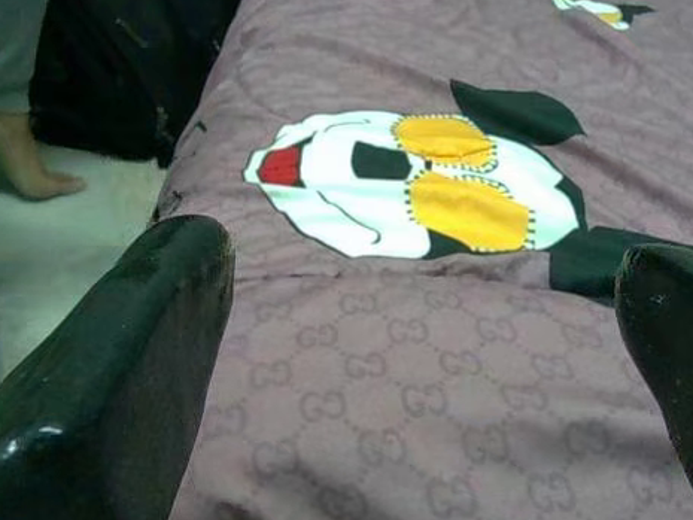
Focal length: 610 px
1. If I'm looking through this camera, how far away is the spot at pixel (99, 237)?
About 94 centimetres
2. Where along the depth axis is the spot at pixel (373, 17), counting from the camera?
About 55 centimetres
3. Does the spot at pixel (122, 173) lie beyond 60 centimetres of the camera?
Yes
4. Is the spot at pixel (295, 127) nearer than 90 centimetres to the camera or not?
Yes
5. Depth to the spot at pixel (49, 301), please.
About 85 centimetres
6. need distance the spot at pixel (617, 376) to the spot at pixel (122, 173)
About 99 centimetres
